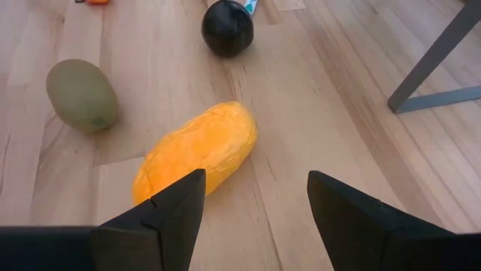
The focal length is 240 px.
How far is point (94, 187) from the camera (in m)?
0.202
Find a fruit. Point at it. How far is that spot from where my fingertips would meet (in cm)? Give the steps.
Where the fingertips would meet: pixel (262, 178), depth ≈ 10.9 cm
Fruit: pixel (197, 153), depth ≈ 16.8 cm
Forward = object depth − fingertip depth = 16.8 − 10.9 = 5.9 cm
Right of the fingertips ≈ -3.9 cm
Down from the fingertips ≈ -0.7 cm
Straight-line distance = √(forward² + right² + down²) = √(5.9² + (-3.9)² + (-0.7)²) = 7.1 cm
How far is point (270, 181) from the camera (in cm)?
21.0
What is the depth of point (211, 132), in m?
0.179
